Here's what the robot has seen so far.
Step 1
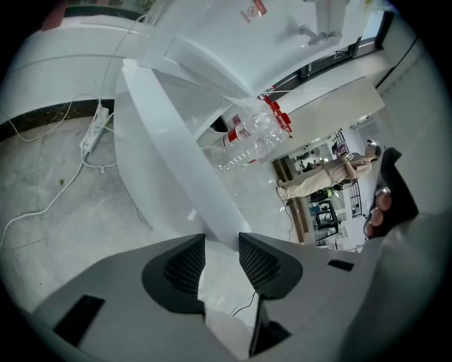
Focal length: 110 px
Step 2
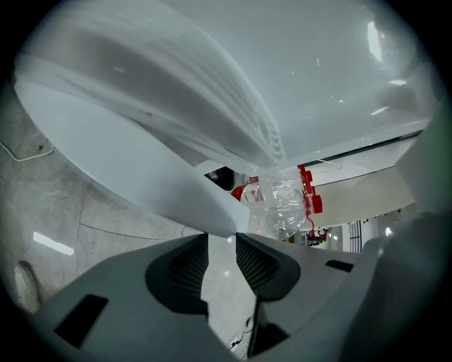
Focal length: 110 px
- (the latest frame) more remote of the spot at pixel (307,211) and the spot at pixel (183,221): the spot at pixel (307,211)
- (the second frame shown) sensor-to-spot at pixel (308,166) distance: 100.3 cm
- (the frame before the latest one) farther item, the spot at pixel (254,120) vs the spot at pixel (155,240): the spot at pixel (254,120)
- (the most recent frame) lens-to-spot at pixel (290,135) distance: 8.9 cm
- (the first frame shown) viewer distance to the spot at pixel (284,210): 153.3 cm
